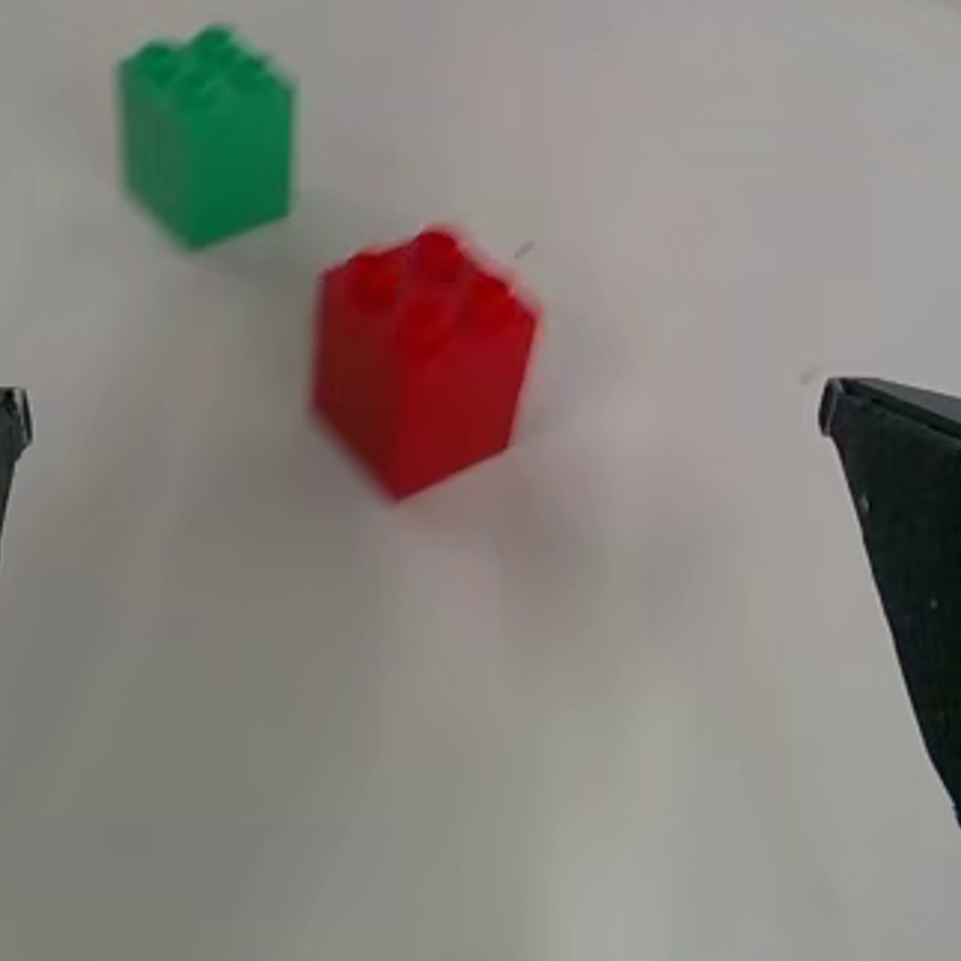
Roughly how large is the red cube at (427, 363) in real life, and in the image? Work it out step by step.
Real size ≈ 4.7 cm
Edge pixels: (370, 250), (477, 463)
Size in the image = √((477 - 370)² + (463 - 250)²) = 238 px
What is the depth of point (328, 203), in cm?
30.7
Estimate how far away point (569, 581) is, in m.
0.218
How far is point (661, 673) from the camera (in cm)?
20.1
